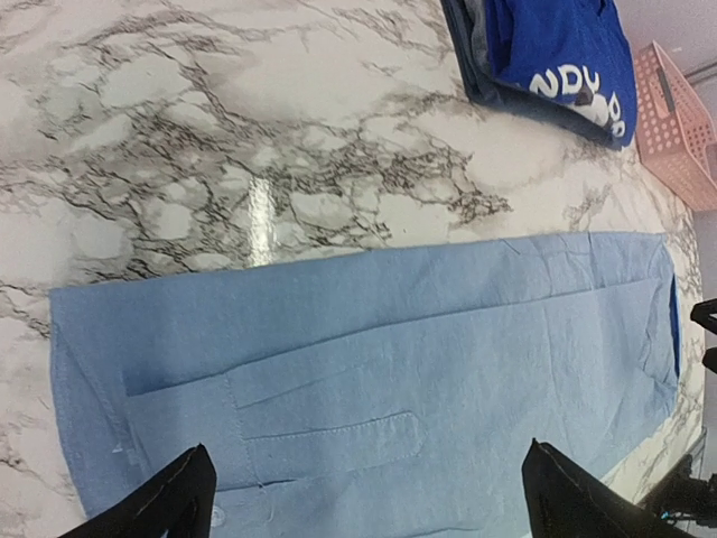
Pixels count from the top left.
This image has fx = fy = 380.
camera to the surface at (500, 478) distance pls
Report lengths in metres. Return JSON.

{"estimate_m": 0.265}

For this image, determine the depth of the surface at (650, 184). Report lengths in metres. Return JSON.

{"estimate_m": 0.443}

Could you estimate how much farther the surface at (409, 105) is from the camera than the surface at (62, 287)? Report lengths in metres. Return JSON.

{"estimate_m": 0.106}

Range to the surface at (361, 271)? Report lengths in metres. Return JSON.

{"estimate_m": 0.236}

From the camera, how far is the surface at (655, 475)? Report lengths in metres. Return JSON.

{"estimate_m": 0.395}

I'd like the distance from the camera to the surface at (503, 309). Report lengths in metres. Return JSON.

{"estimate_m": 0.280}

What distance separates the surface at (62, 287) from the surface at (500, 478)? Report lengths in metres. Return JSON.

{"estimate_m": 0.334}

